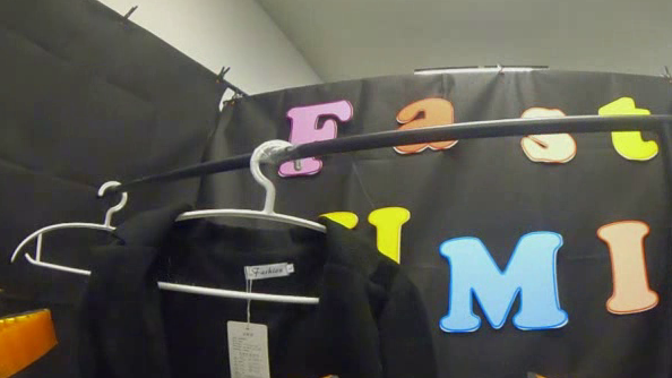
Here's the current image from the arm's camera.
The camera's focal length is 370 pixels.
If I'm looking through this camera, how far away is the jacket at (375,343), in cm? 35 centimetres
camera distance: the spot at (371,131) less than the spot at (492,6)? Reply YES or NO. YES
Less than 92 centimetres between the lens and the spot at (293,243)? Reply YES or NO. YES
